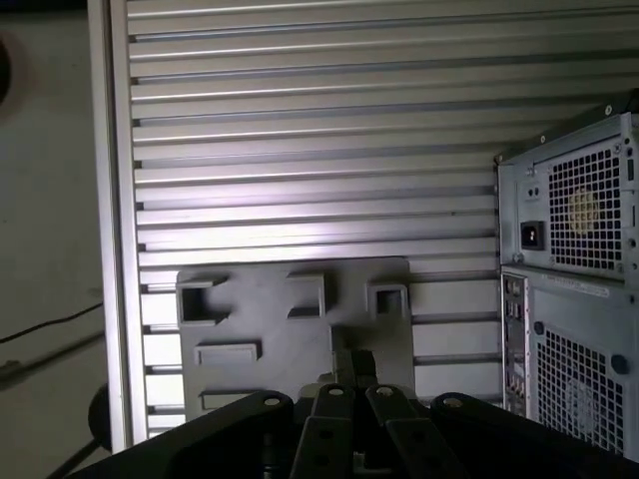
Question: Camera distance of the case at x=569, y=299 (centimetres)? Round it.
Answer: 26 cm from the camera.

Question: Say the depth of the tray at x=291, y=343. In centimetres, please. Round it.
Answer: 37 cm from the camera.

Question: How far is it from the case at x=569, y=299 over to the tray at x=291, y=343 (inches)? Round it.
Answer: I get 9 in.

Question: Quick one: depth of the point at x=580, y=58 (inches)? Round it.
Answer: The point at x=580, y=58 sits about 14 in away.

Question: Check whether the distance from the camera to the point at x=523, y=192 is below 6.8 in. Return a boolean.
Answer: false

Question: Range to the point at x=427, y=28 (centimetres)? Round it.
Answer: Roughly 36 cm.

